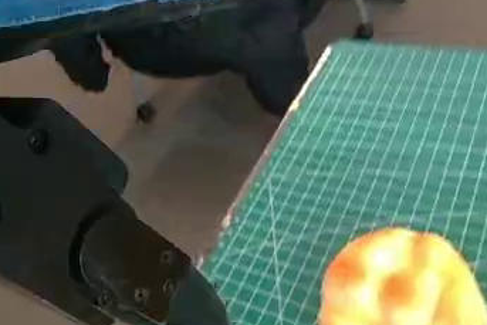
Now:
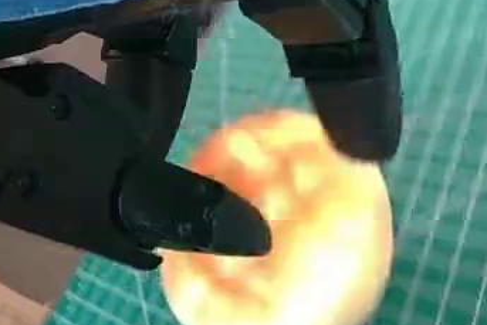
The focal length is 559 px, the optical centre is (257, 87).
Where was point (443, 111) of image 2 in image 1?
hidden
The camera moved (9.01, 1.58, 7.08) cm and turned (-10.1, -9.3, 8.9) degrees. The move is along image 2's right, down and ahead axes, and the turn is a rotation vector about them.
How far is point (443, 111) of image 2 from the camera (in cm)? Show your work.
In image 1: hidden, so can't triangulate
Depth by eye: about 20.5 cm
